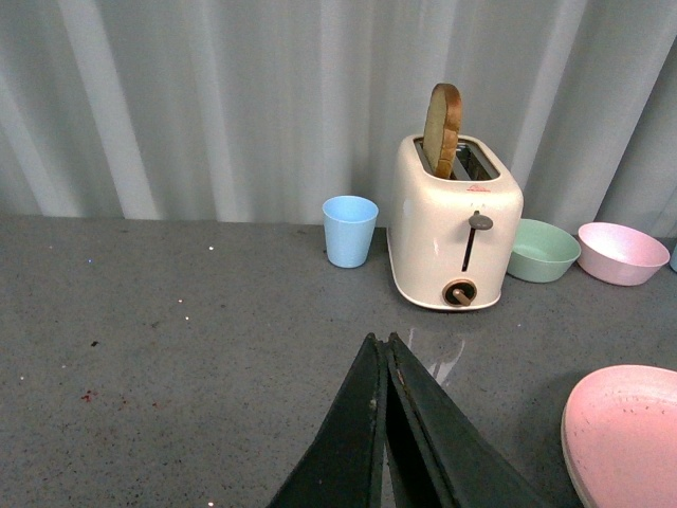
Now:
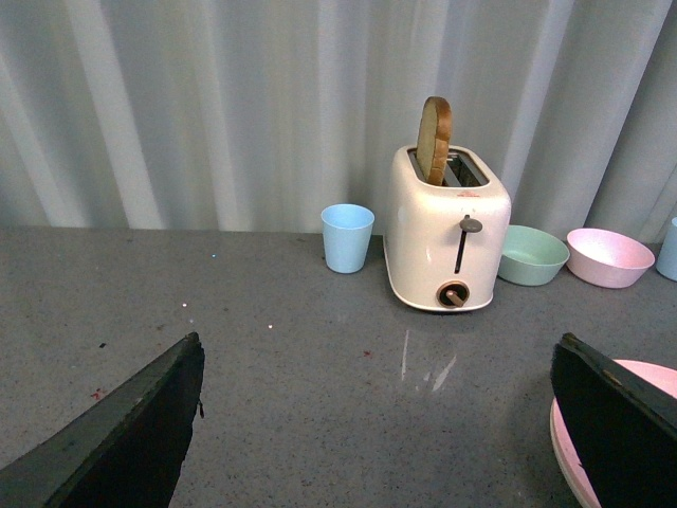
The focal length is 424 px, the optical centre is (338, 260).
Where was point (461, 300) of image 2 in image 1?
[468, 298]
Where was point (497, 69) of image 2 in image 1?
[509, 54]
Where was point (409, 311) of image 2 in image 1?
[414, 309]
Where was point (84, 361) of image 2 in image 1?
[74, 360]
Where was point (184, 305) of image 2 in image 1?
[180, 301]
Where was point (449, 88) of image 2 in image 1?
[457, 78]
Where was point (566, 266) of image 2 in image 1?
[577, 262]
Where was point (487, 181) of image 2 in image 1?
[497, 174]
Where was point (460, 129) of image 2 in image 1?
[469, 120]
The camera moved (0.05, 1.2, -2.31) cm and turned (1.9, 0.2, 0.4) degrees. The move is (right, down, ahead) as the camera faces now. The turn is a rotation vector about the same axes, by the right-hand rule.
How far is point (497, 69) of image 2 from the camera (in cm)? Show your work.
Match in image 1: (509, 54)
Lens distortion: small
With the camera's turn undone = (509, 54) rotated by (-1.9, -0.2, -0.4) degrees = (503, 70)
Shift in x = 503 − 497 = 6 px, too small to triangulate
Depth ≈ 61.8 cm
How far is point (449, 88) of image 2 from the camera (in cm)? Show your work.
Match in image 1: (457, 78)
Lens distortion: small
With the camera's turn undone = (457, 78) rotated by (-1.9, -0.2, -0.4) degrees = (453, 94)
Shift in y = 94 − 88 = 6 px, too small to triangulate
Depth ≈ 63.3 cm
